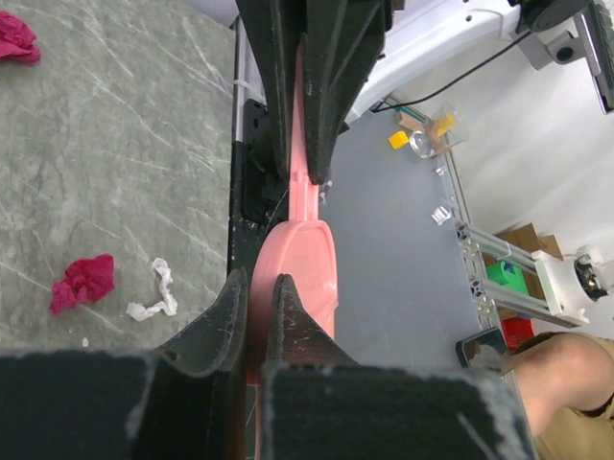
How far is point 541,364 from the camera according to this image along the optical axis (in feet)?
2.659

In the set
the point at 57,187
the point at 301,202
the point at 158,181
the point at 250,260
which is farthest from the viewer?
the point at 250,260

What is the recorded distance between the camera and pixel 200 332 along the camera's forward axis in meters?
0.089

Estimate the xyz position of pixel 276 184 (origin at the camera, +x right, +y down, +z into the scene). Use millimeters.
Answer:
(-42, -61, 559)

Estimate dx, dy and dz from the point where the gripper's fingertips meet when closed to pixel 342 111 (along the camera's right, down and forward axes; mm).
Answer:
(30, -70, 34)

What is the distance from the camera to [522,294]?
3.022ft

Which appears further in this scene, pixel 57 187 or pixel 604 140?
pixel 604 140

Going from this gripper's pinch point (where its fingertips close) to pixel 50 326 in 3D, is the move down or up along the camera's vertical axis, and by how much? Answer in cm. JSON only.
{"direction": "down", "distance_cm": 6.2}

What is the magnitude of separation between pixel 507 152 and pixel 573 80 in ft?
0.960

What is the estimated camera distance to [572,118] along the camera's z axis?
120.1 centimetres

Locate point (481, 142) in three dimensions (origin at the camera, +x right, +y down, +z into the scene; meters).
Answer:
(0.527, -0.267, 1.291)

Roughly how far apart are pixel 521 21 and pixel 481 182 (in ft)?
3.723

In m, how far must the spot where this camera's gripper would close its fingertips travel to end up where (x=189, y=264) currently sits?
0.309

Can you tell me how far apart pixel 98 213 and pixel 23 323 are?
0.401 feet

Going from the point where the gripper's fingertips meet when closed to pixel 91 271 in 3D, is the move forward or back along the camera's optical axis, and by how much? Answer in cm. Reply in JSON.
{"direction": "forward", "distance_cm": 20.0}

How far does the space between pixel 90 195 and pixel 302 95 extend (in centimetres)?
31.2

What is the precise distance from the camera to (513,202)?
1572mm

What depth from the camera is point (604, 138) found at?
1.266 meters

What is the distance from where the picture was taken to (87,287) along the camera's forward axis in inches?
13.66

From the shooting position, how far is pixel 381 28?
0.190 meters

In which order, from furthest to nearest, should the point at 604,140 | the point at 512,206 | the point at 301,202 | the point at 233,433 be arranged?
the point at 512,206, the point at 604,140, the point at 301,202, the point at 233,433

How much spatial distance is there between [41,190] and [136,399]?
41.4 cm

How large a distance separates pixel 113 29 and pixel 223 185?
0.240 meters

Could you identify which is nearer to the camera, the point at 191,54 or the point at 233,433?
the point at 233,433

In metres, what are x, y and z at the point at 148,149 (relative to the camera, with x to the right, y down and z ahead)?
(-0.182, -0.091, 0.462)

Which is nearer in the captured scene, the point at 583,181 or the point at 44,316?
the point at 44,316

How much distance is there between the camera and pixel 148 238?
41.8 cm
